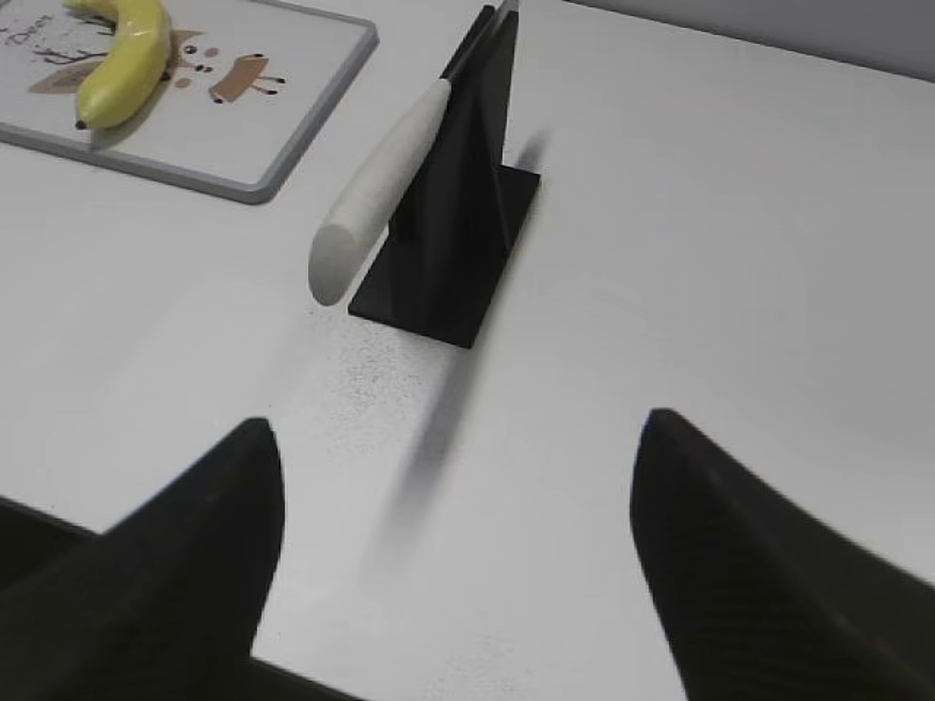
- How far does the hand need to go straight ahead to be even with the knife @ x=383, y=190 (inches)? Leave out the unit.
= 6.9
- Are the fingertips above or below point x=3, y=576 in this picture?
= above
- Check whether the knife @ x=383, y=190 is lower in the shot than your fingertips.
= no
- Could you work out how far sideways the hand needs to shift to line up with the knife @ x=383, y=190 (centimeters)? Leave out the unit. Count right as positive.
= -2.8
